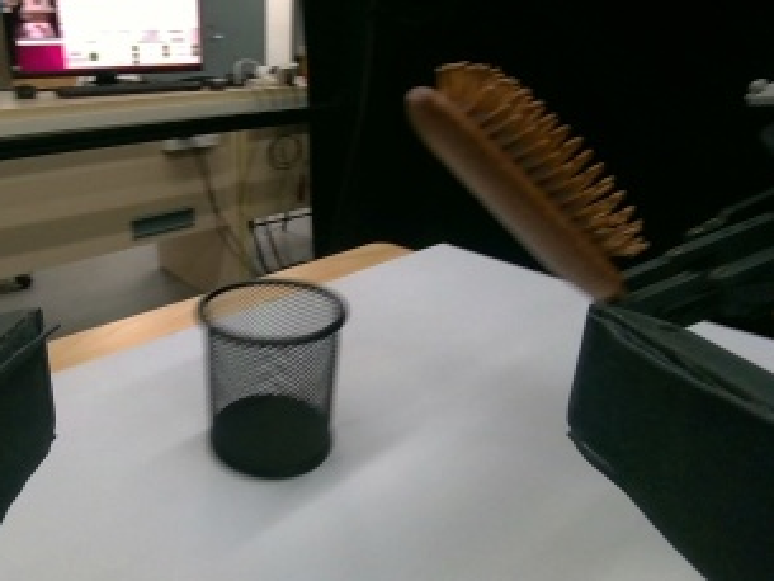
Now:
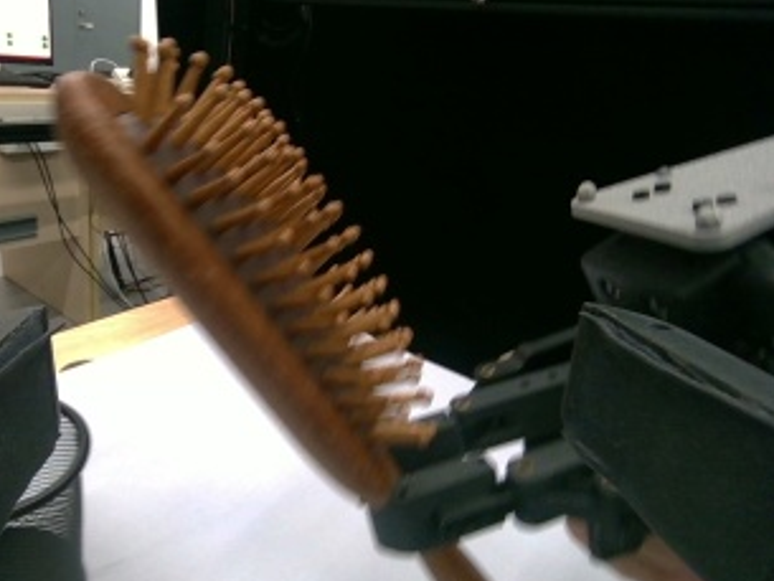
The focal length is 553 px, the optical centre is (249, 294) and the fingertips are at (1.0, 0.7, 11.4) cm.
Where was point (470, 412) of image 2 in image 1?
[680, 255]
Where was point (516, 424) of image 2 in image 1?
[720, 257]
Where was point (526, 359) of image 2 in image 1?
[727, 216]
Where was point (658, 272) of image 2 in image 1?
out of view
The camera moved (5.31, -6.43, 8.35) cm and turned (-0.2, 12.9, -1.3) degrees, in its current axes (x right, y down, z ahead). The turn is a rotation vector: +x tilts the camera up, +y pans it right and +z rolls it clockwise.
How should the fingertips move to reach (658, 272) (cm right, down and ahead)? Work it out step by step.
Same point in image 1: out of view, so can't triangulate
Estimated depth: about 16.4 cm
Right of the camera: about 12.3 cm
Down from the camera: about -0.7 cm
Offset = (right, down, depth) - fingertips = (12.3, -0.7, 16.4) - (1.0, 0.7, 11.4) = (11.3, -1.4, 5.0) cm
Is that point where the fingertips would close? no
